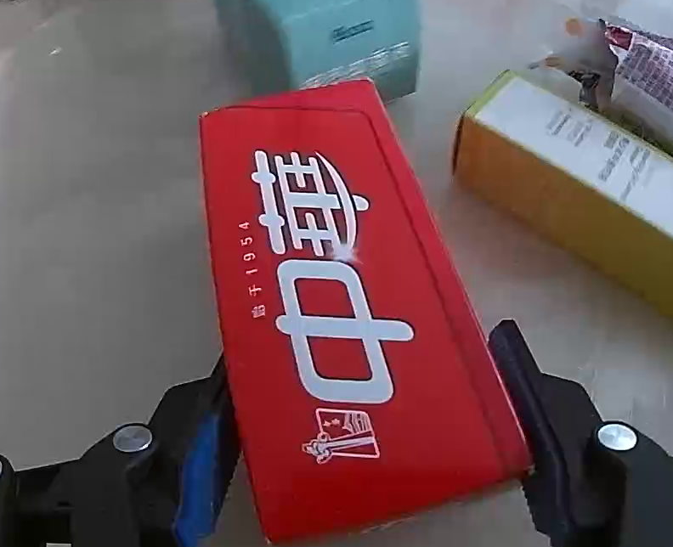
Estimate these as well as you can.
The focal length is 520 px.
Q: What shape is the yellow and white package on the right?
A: A long rectangular box
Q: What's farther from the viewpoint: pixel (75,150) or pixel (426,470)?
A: pixel (75,150)
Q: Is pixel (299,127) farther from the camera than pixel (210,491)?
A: Yes.
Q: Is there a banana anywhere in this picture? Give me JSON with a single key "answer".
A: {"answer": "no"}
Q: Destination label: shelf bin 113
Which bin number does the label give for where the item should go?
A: The label says it should go in bin 113.
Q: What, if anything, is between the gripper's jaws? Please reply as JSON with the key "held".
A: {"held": "a red box with white Chinese characters"}
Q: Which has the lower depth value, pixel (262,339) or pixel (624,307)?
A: pixel (262,339)
